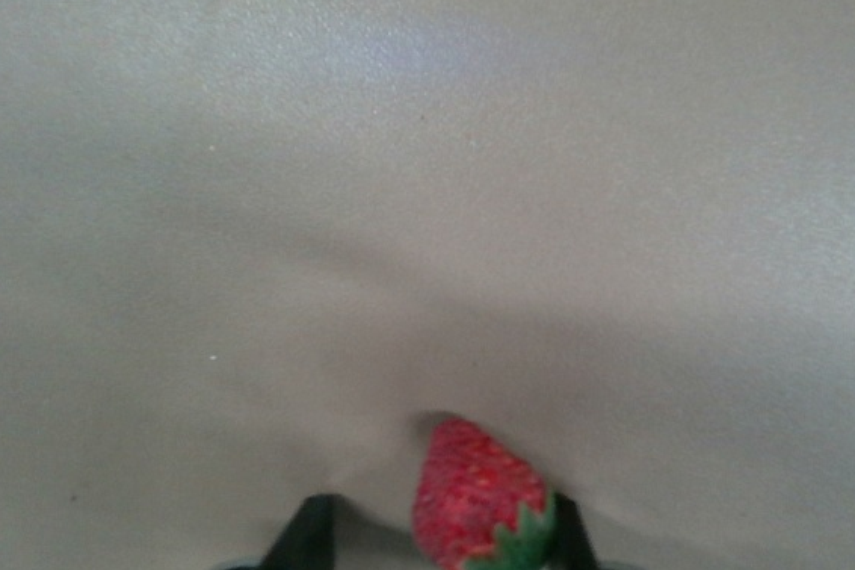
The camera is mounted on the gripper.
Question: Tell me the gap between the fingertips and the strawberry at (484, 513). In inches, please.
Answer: 1.7 inches

